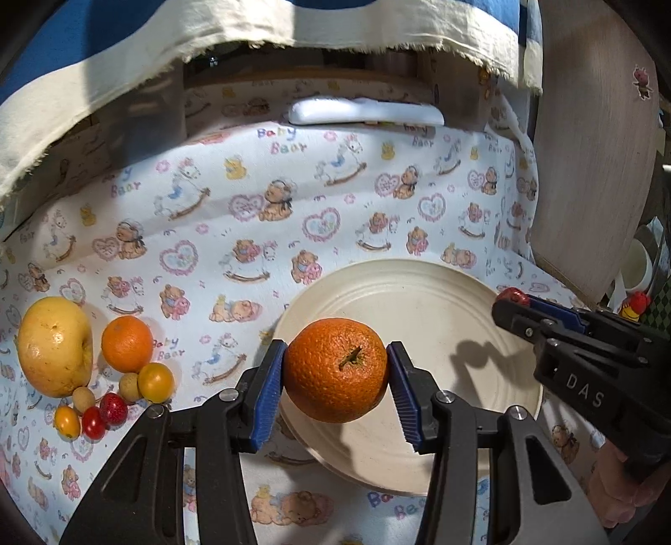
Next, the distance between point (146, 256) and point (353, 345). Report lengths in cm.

19 cm.

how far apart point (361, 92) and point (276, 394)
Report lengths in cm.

35 cm.

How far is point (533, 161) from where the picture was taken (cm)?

26 cm.

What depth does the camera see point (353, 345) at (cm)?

10 cm.

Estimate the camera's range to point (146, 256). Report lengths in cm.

18 cm.

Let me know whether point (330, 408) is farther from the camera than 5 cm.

Yes.

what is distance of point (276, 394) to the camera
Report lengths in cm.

9 cm.

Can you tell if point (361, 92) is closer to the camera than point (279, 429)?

No.

